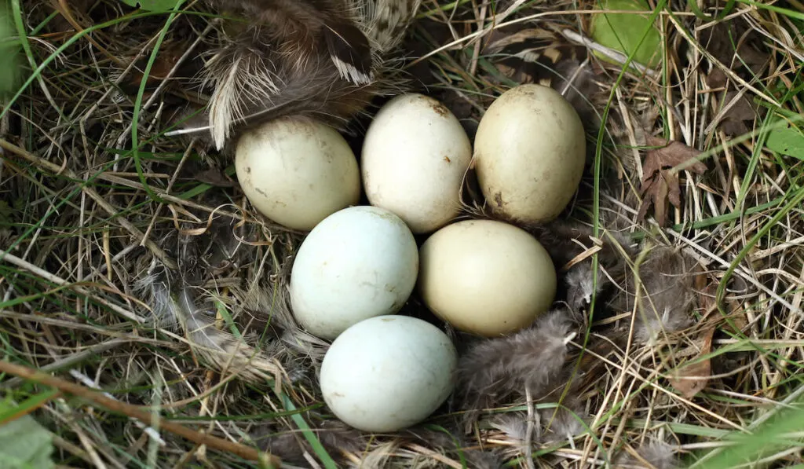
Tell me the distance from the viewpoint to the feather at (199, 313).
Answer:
274 mm
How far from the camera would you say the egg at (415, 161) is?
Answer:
273 mm
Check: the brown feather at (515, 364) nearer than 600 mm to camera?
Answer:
yep
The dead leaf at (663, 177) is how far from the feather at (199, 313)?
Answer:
158 mm
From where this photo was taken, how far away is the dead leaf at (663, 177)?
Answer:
272 mm
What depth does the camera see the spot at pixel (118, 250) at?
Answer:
278 mm
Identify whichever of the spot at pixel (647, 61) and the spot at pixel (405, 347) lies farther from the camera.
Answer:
the spot at pixel (647, 61)
